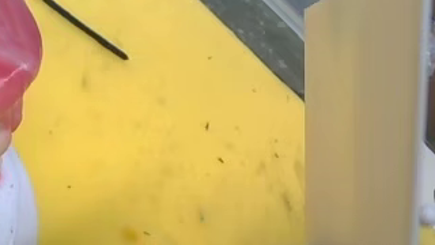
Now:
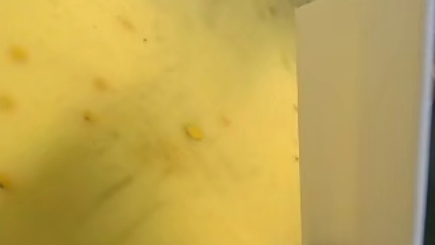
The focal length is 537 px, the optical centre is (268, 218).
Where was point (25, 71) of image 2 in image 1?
out of view
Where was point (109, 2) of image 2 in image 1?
out of view
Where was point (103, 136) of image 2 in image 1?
out of view
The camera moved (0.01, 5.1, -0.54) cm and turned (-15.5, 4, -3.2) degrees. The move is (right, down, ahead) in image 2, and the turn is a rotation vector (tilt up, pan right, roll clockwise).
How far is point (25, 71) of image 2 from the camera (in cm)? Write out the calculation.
Match in image 1: out of view, so can't triangulate
Depth by eye: about 14.6 cm
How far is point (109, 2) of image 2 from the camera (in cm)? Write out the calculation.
Match in image 1: out of view, so can't triangulate
Depth by eye: about 18.5 cm
